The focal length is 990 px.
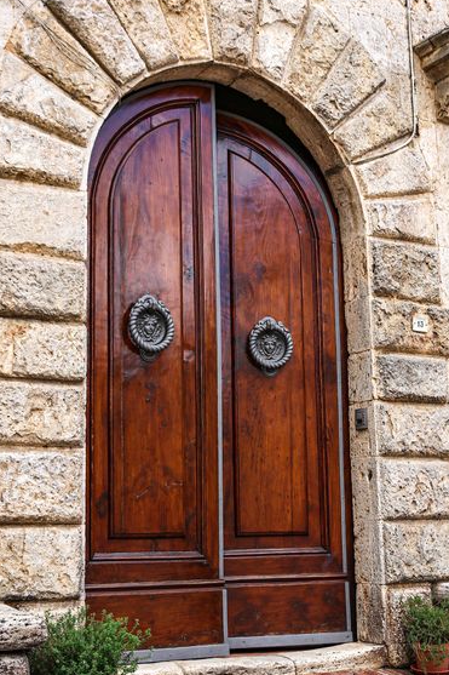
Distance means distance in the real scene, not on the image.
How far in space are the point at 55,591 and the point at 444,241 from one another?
342 centimetres

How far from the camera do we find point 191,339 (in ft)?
18.9

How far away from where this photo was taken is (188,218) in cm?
591

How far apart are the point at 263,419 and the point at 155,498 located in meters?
0.88

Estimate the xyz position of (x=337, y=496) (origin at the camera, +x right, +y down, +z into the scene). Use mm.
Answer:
(696, 981, 6136)

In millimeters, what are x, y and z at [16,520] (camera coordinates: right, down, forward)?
(-1017, 893, 4814)

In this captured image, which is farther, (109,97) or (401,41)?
(401,41)

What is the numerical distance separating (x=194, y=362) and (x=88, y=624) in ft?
5.50

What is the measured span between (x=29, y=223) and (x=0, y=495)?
4.60ft

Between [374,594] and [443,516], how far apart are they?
0.66 metres

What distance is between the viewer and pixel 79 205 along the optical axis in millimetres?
5307

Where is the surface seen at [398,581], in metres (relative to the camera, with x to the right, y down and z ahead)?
(1.04, 1.45, 5.90)

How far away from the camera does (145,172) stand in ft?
19.2

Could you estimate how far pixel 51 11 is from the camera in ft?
17.8

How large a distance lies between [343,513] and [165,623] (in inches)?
53.9

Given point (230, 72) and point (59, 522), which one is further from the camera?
point (230, 72)

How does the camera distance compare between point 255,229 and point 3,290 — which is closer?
point 3,290

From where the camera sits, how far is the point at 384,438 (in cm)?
602

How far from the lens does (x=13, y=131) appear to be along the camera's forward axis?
5201 mm

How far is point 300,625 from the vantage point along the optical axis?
591 centimetres

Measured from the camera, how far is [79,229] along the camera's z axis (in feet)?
17.3
